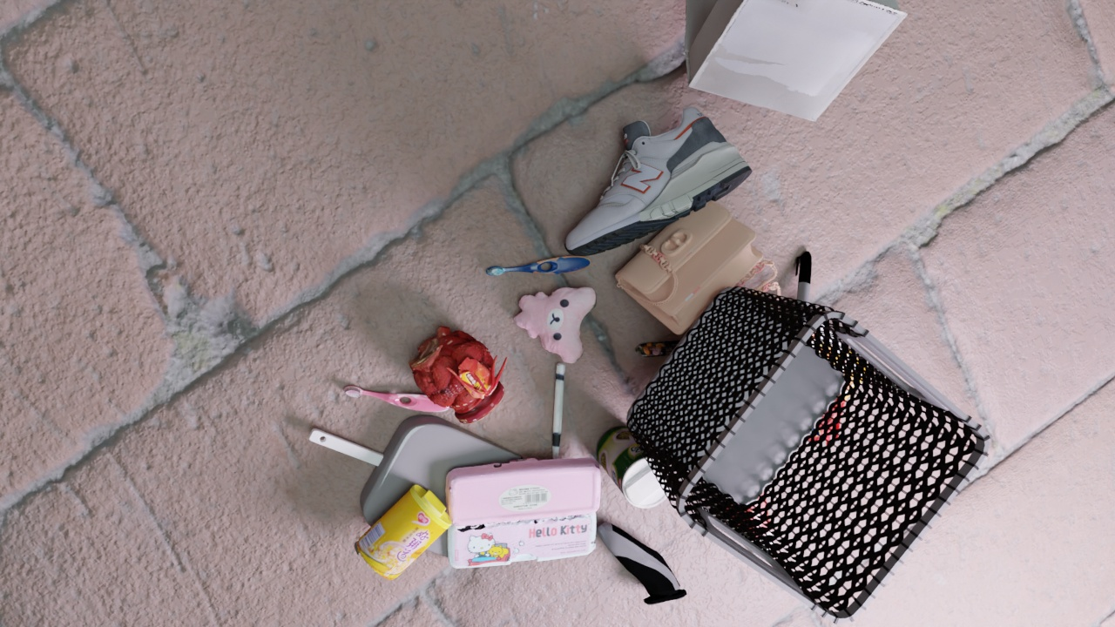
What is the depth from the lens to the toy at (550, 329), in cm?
100.2
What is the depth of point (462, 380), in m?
0.915
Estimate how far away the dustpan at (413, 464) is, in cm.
101.1
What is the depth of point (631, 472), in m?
0.997
